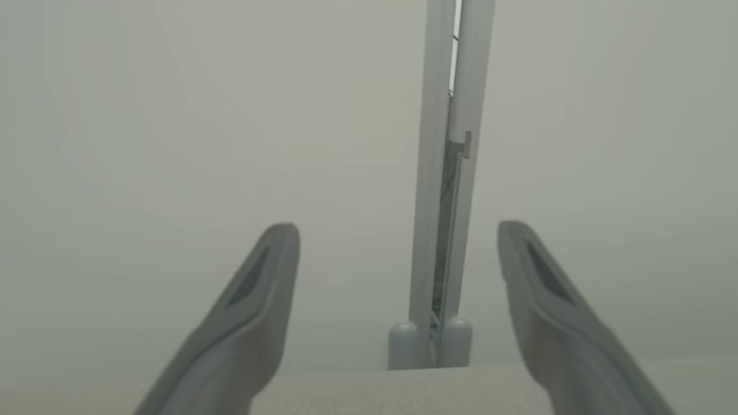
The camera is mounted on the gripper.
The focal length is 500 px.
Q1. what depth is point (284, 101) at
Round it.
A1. Around 56 cm.

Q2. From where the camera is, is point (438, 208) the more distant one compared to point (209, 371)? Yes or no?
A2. yes

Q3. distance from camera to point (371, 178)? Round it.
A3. It's about 60 cm away.

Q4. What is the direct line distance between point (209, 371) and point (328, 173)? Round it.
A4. Looks like 52 cm.

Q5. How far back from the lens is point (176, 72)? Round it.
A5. About 54 cm.

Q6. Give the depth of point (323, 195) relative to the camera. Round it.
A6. Looks like 60 cm.

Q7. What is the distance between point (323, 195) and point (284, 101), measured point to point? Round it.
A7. It comes to 12 cm.

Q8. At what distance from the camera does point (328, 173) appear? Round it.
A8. Around 59 cm.

